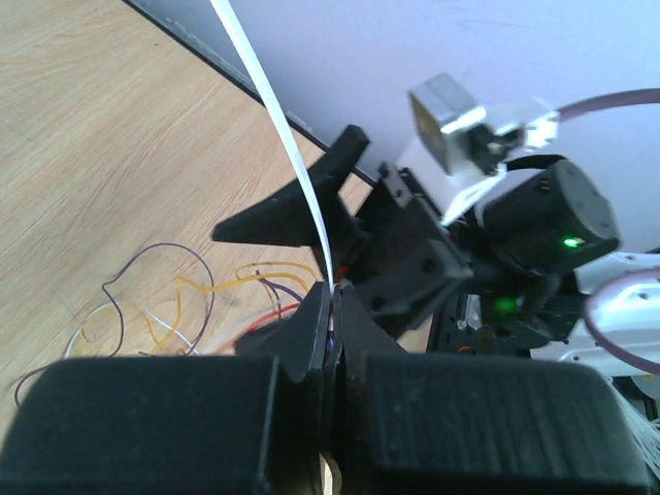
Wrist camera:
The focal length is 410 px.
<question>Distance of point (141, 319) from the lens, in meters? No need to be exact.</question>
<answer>It's about 0.41 m away.</answer>
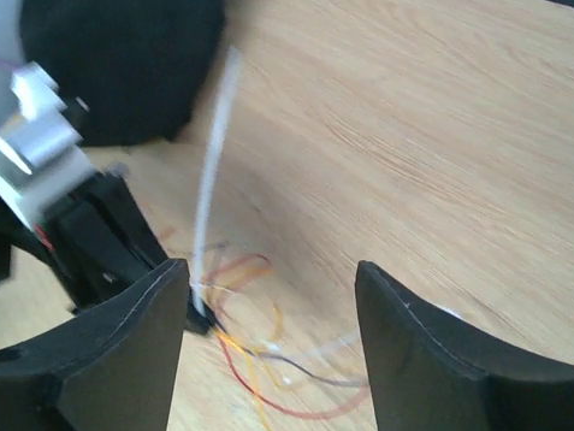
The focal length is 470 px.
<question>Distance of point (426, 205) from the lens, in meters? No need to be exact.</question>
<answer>It's about 0.44 m away.</answer>
